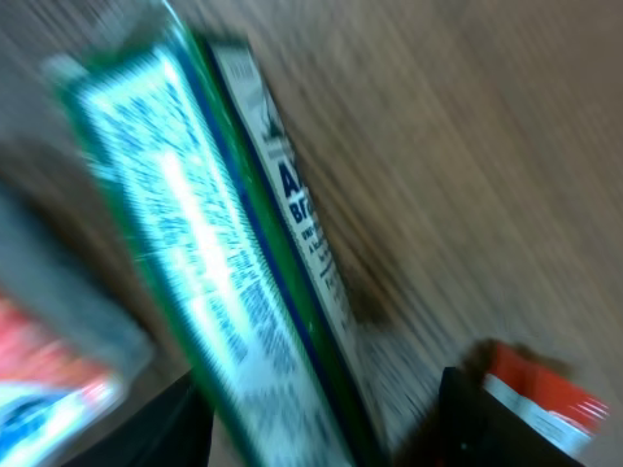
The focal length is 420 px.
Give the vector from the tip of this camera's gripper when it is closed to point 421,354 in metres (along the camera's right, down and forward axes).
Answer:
(0.027, 0.000, 0.022)

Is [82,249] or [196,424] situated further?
[82,249]

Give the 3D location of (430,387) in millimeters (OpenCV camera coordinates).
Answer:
(34, 44, 119)

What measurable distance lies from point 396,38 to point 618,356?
0.110 meters

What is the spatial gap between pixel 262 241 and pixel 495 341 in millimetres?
83

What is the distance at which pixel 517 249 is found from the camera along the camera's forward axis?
0.112m

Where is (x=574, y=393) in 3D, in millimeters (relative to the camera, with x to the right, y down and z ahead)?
(76, 46, 117)

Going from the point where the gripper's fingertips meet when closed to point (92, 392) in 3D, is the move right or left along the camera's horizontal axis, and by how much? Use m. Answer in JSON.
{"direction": "left", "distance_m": 0.048}

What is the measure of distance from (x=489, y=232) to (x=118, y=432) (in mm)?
95

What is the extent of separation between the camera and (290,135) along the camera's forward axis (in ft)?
0.343

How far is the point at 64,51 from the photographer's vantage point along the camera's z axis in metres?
0.099

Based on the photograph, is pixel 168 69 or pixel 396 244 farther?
pixel 396 244

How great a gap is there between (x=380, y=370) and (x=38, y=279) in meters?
0.086

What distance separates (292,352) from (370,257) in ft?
0.150

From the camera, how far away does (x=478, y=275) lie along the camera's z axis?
113mm

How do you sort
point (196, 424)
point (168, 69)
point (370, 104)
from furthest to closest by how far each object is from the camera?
point (370, 104)
point (196, 424)
point (168, 69)

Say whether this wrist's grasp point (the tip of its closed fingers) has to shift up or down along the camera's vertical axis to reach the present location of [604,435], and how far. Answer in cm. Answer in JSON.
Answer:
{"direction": "down", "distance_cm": 2.7}

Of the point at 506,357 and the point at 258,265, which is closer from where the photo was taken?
the point at 258,265

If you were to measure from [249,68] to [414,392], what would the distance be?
9.6cm

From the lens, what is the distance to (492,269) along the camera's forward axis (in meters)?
0.113

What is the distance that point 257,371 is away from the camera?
0.226 ft

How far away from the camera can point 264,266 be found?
68mm

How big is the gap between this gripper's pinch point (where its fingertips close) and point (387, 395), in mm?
32

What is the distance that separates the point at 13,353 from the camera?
0.082 m

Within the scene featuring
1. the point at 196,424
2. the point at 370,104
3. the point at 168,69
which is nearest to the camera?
the point at 168,69

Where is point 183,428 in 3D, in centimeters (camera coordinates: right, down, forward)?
(-2.2, 3.4, 7.4)

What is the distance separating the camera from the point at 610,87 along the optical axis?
0.105 meters
